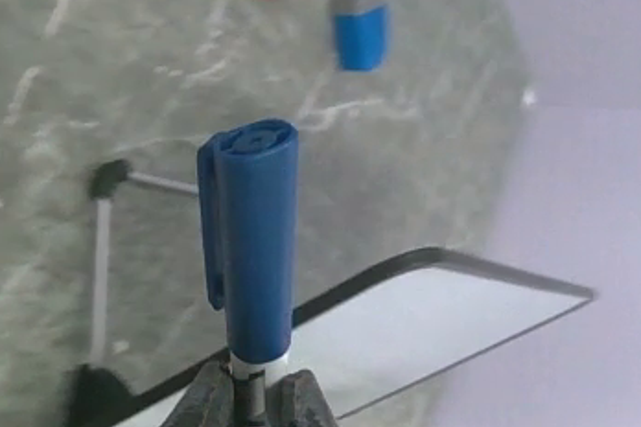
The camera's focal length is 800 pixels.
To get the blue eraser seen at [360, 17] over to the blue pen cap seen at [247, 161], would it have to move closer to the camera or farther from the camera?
closer
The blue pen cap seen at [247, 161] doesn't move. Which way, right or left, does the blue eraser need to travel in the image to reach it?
left
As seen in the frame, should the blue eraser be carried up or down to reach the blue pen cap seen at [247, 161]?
down
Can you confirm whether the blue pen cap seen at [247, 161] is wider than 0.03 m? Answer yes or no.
no
